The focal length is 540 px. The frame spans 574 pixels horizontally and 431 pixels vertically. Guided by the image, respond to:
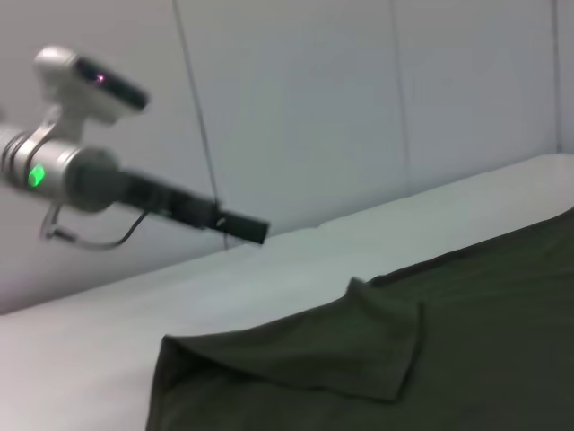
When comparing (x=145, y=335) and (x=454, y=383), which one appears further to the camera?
(x=145, y=335)

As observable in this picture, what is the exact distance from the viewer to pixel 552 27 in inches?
44.76

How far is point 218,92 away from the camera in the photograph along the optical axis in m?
0.884

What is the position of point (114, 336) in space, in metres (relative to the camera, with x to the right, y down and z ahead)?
(-0.213, 0.142, 0.656)

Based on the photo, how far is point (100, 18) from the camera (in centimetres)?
79.1

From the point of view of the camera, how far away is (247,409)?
0.456 meters

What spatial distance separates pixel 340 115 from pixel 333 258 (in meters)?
0.314

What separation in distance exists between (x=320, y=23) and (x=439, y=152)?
13.90 inches

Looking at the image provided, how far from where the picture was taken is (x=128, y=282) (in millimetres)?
838

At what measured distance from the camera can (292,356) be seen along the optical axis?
1.709 feet

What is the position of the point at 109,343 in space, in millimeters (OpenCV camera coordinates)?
(-212, 147, 638)

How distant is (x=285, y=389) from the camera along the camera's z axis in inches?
18.67

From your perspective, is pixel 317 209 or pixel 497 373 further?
pixel 317 209

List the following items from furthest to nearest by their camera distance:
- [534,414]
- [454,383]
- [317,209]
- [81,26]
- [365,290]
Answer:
[317,209]
[81,26]
[365,290]
[454,383]
[534,414]

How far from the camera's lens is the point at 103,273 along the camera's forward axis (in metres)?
0.865

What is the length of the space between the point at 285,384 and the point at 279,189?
1.704 ft

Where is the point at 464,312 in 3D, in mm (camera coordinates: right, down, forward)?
(177, 97, 561)

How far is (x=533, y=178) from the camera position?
1033 millimetres

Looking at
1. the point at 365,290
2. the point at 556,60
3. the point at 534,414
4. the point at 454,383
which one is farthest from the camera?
the point at 556,60

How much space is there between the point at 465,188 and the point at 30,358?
79.0 centimetres

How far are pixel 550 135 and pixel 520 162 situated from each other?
10.3 cm

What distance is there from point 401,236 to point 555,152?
59.0 centimetres
